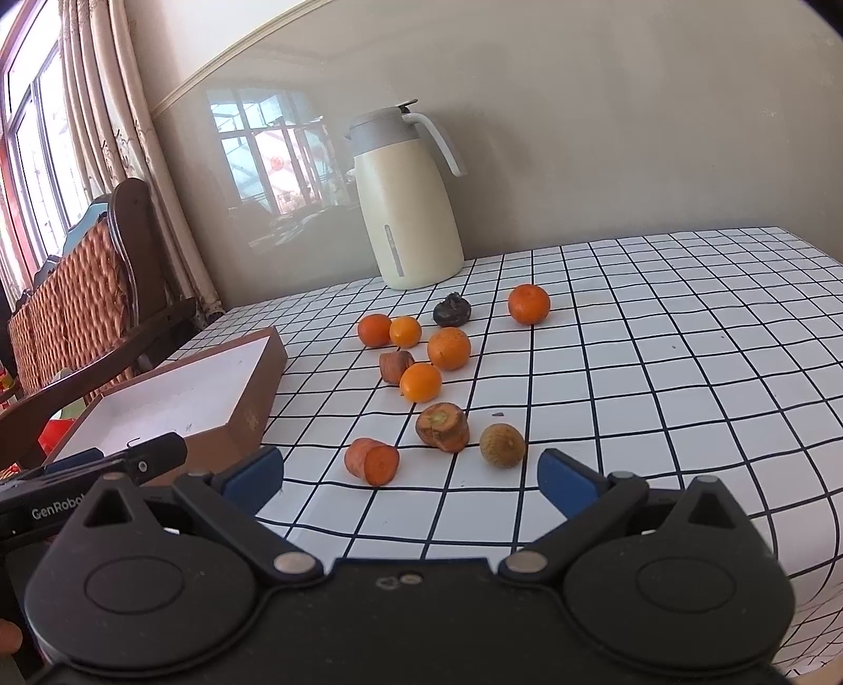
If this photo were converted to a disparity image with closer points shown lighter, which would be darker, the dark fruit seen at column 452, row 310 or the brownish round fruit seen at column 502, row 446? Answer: The dark fruit.
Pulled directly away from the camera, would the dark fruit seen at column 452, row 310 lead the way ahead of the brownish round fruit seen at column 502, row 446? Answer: Yes.
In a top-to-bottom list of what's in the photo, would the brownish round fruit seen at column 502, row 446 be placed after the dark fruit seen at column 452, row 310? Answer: Yes.
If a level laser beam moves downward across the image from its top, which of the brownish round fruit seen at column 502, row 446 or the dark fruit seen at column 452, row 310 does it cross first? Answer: The dark fruit.
